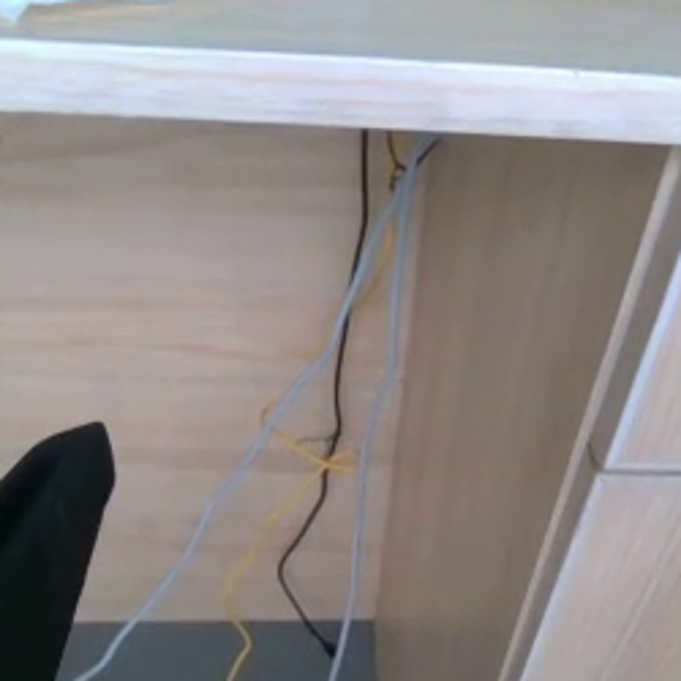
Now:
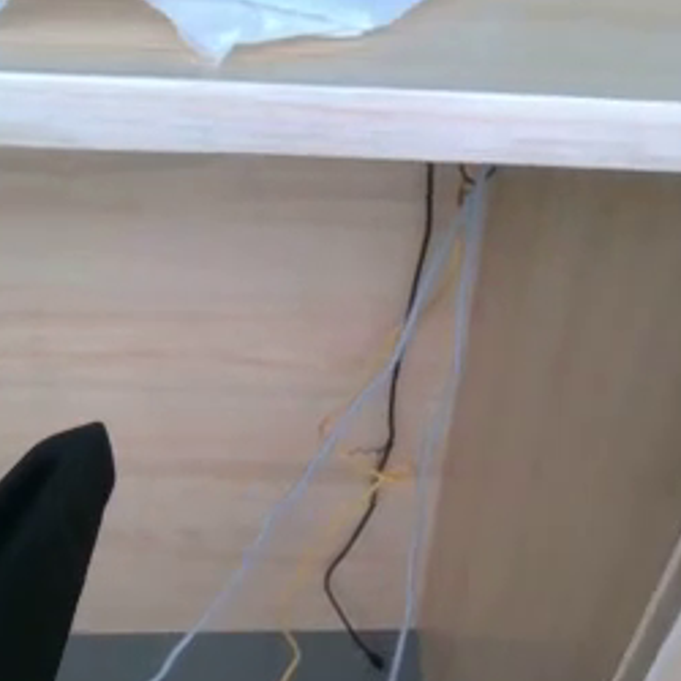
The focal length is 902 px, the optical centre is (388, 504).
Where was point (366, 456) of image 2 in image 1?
[314, 444]
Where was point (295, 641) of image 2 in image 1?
[246, 630]
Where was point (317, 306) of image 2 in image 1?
[257, 293]
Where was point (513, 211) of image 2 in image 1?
[439, 195]
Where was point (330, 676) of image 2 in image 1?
[280, 665]
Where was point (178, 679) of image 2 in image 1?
[122, 667]
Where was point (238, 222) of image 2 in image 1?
[175, 208]
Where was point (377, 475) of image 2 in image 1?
[321, 462]
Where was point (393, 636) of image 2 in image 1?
[341, 624]
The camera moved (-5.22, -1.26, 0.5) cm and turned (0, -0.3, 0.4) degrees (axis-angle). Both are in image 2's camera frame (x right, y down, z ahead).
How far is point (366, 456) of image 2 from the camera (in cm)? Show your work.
In image 1: (314, 444)
Lens distortion: small
Corrected for the turn = (314, 444) rotated by (0, 0.3, -0.4) degrees = (318, 445)
Shift in x = 318 − 366 = -48 px
Pixels from centre = 318 − 388 = -70 px
Depth = (focal length × move right − pixels from centre × move ahead) / shift = (902 × (-5.22) − (-70) × 0.5) / (-48) = (-4708.44 − (-35)) / (-48) = -4673.44 / (-48) = 97.4 cm
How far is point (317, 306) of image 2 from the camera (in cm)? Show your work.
In image 1: (257, 293)
Lens distortion: small
Corrected for the turn = (257, 293) rotated by (0, 0.3, -0.4) degrees = (260, 294)
Shift in x = 260 − 317 = -57 px
Pixels from centre = 260 − 388 = -128 px
Depth = (focal length × move right − pixels from centre × move ahead) / shift = (902 × (-5.22) − (-128) × 0.5) / (-57) = (-4708.44 − (-64)) / (-57) = -4644.44 / (-57) = 81.5 cm
